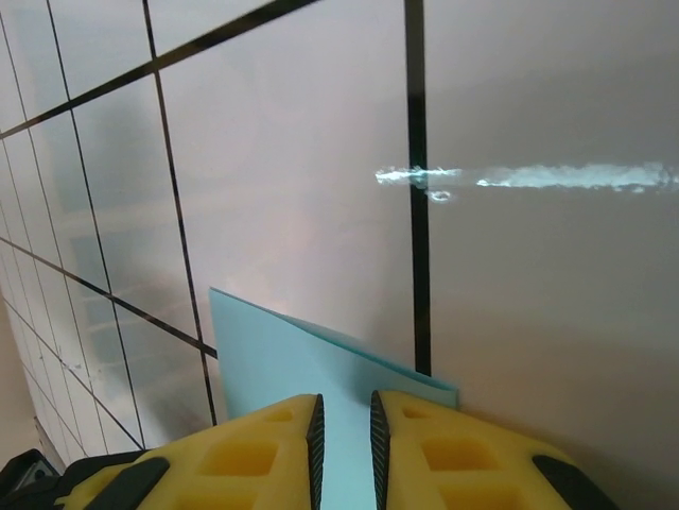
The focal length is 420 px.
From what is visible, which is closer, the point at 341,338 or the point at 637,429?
the point at 637,429

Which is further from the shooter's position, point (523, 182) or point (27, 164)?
point (27, 164)

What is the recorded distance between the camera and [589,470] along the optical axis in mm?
67

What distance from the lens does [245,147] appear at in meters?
0.112

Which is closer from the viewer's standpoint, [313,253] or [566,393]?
[566,393]

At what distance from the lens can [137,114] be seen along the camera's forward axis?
0.153m

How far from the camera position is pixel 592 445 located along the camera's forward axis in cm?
6.6

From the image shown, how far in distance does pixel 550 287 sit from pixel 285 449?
4.9 centimetres

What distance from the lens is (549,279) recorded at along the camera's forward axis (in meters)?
0.065

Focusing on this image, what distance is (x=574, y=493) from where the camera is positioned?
5.5cm

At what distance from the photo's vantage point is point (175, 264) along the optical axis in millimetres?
159

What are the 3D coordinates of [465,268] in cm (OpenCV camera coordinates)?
(2.3, 0.2, 7.5)

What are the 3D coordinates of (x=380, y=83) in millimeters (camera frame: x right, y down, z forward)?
(8, -33, 78)

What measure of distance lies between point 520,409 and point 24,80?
0.315 m

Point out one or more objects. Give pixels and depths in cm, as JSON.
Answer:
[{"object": "flat paper", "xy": [277, 356], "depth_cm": 12.4}]

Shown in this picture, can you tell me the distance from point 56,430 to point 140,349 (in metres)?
0.433

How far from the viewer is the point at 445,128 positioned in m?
0.071

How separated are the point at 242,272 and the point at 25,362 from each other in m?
0.644
